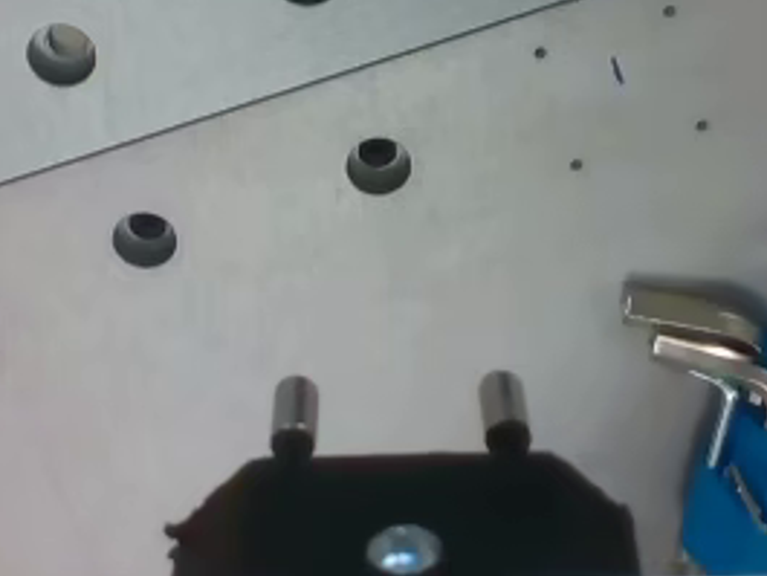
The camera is 43.7 centimeters above the table.
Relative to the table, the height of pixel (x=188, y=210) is 0.0 centimeters.
